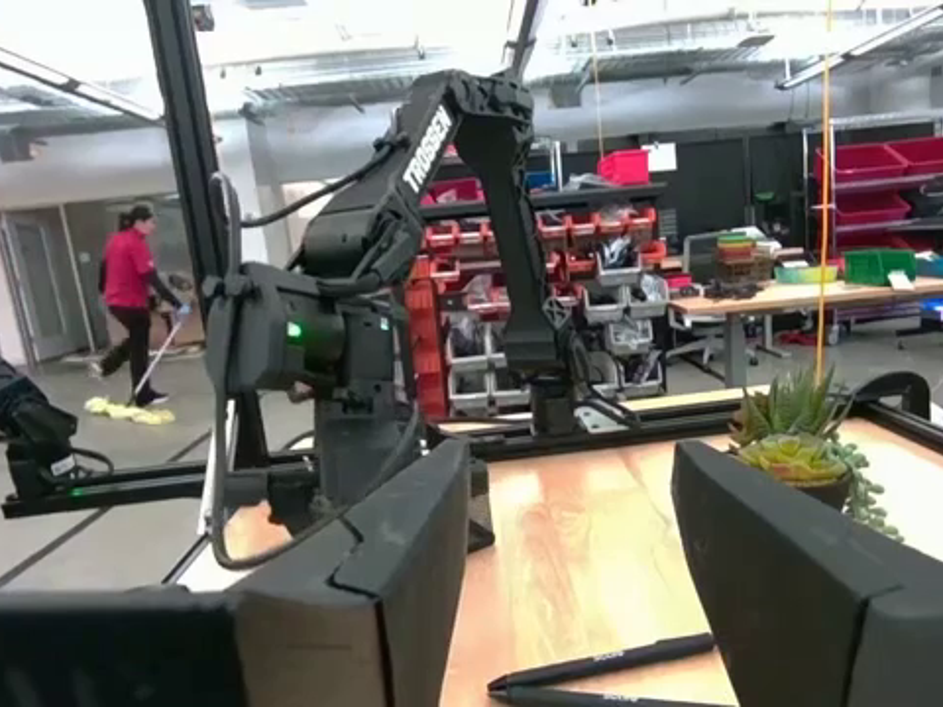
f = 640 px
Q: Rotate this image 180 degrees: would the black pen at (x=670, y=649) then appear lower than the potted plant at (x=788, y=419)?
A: No
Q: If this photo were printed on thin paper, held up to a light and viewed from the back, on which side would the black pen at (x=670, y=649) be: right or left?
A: Left
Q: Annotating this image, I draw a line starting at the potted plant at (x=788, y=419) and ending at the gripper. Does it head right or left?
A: Left
